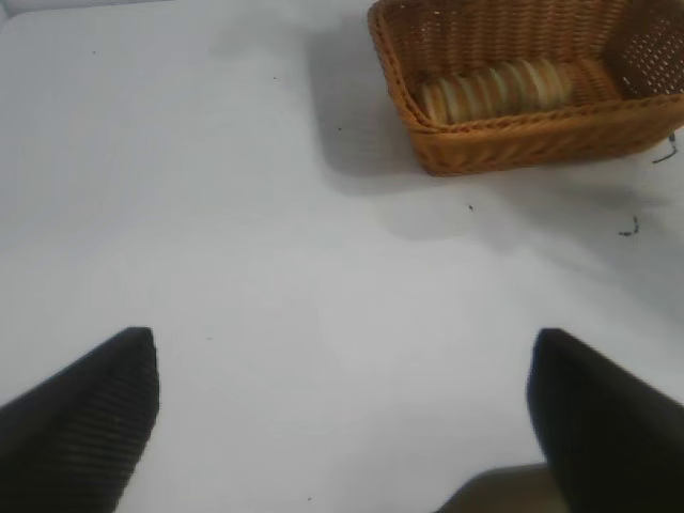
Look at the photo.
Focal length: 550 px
Is distance camera to the point at (x=438, y=299) smaller than 70 centimeters? (Y/N) Y
The point at (x=565, y=199) from the point at (x=465, y=384), distance in centimeters? Roughly is fine. 18
i need the depth for the point at (x=476, y=214)
Use centimeters. Roughly is fine. 42
Tell me the distance from the camera to the point at (x=264, y=364). Use centimeters. Roughly is fine. 35
